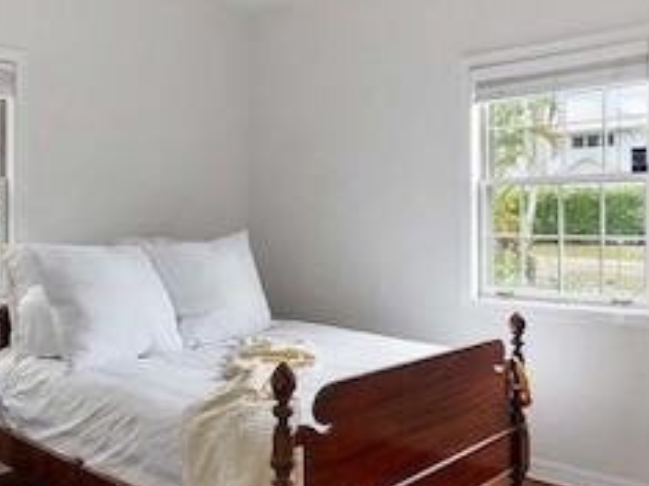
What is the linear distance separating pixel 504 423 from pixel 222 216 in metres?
2.24

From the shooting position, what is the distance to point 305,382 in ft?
8.79

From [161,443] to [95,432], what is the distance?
40 centimetres

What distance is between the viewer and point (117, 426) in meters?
2.63

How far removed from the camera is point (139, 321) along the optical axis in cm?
321

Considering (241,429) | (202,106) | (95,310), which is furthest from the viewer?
(202,106)

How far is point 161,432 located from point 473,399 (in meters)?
1.13

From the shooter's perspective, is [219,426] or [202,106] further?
[202,106]

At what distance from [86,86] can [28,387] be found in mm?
1593

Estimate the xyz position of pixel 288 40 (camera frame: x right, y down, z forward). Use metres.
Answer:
(-0.21, -1.21, 4.45)

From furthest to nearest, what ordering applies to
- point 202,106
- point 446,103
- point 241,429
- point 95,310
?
point 202,106
point 446,103
point 95,310
point 241,429

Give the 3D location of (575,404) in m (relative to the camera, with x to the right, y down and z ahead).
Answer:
(1.12, 0.71, 3.33)

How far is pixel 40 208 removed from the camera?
12.1 feet

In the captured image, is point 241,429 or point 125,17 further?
point 125,17

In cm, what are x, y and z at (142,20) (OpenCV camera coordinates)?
(-98, -122, 410)

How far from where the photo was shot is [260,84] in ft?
15.3

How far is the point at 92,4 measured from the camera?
12.7ft

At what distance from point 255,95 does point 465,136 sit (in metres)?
1.60

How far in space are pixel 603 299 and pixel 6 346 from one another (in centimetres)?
270

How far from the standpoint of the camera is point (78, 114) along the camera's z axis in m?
3.85

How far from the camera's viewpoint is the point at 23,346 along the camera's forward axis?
10.8ft

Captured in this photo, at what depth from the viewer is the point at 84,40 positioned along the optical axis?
12.7 ft

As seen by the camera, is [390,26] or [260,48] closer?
[390,26]
